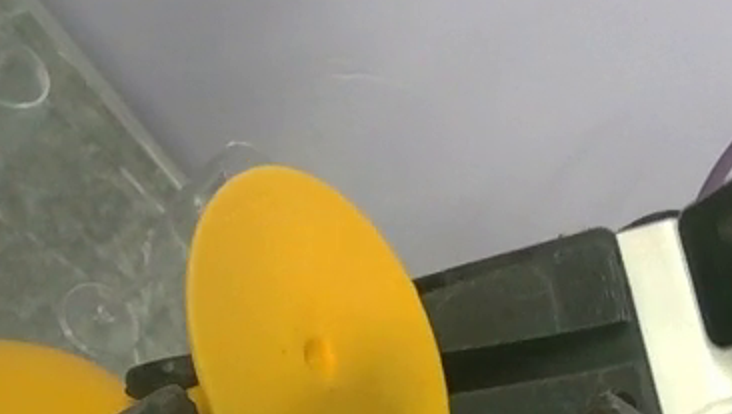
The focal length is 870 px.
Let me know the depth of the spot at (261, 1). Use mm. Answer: It's roughly 801mm from the lens.
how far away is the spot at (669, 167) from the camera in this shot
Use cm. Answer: 69.4cm.
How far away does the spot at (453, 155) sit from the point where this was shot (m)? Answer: I'd estimate 0.771m.
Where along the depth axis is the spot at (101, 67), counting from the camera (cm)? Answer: 89.9cm, roughly.
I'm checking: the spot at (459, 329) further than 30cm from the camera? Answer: no
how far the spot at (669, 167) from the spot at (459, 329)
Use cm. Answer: ~53.5cm
